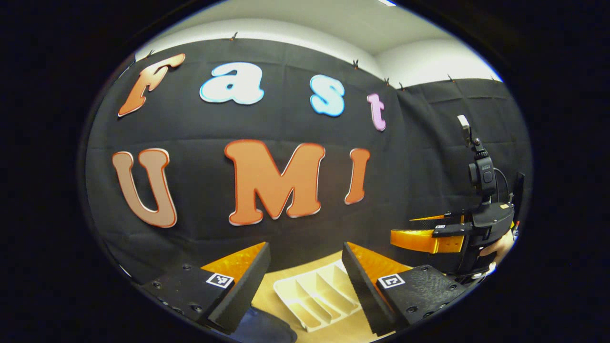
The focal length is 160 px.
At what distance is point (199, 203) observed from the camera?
16.27 inches

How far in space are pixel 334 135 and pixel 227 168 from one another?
45.4cm

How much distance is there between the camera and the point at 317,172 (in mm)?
593

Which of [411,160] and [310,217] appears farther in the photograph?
[411,160]

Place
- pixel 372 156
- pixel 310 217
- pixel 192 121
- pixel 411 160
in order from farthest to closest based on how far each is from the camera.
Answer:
pixel 411 160 > pixel 372 156 > pixel 310 217 > pixel 192 121

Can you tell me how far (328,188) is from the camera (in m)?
0.627

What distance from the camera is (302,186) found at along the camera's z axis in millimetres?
566

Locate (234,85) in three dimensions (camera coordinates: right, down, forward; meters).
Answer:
(-0.247, -0.354, 0.410)

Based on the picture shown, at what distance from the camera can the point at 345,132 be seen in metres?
0.666

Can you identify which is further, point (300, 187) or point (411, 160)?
point (411, 160)

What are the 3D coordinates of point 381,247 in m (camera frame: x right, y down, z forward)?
(0.570, 0.630, 0.912)

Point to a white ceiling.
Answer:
(333,23)

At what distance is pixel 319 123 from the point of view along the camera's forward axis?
58.0 centimetres

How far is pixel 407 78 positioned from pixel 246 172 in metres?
1.446

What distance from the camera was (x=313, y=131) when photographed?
0.567 metres

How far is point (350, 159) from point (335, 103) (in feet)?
1.010

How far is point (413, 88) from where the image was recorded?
792mm

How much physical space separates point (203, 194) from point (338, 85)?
2.595 feet
